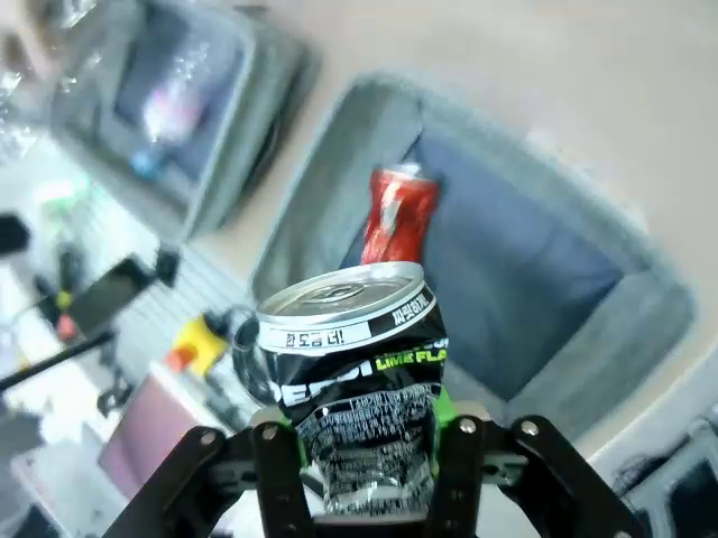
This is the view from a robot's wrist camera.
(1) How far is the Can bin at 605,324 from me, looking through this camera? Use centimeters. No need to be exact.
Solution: Close to 29 cm.
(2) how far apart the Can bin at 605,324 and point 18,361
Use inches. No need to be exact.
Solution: Around 49 in.
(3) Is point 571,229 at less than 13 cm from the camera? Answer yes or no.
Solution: No.
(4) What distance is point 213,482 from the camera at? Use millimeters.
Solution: 95 mm or so.
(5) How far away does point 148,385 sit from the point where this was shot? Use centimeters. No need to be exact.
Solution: About 69 cm from the camera.
